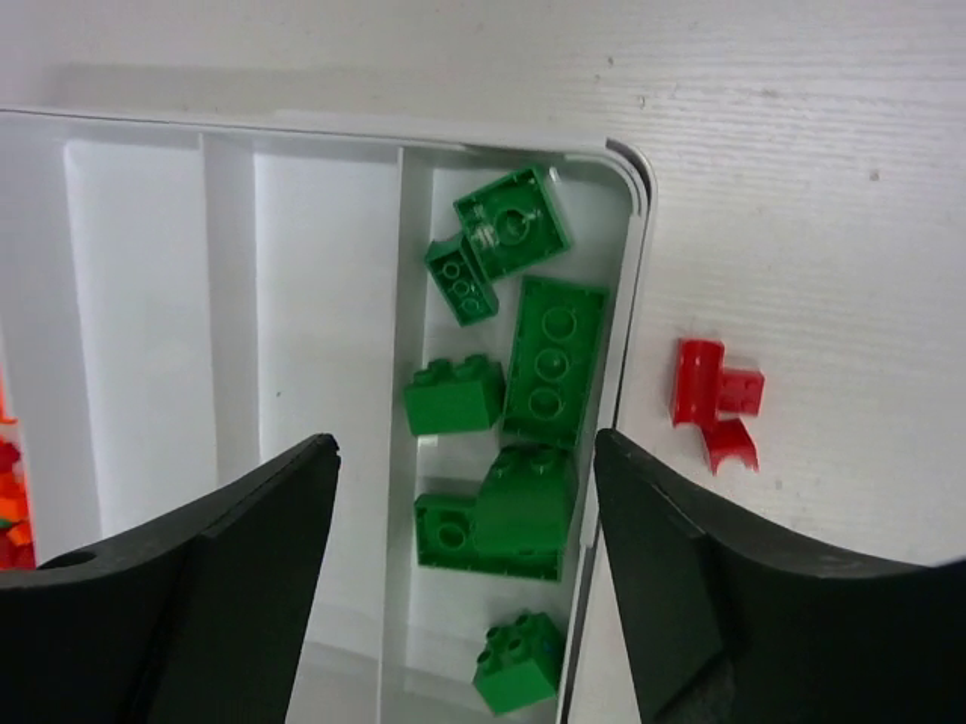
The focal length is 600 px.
Relative to the gripper, the small green square brick at column 521, row 659 is on the right.
To reach the green lego at column 510, row 222, the hand has to go right.
The range from the camera to the green lego at column 510, row 222 is 8 in.
